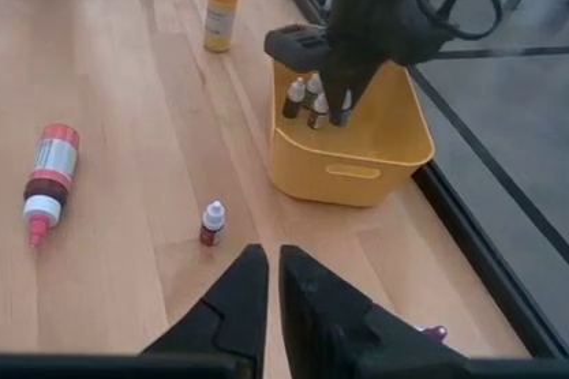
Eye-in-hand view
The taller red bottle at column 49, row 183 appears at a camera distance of 36.5 centimeters.
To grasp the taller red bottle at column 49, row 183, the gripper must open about 3.2 centimeters.
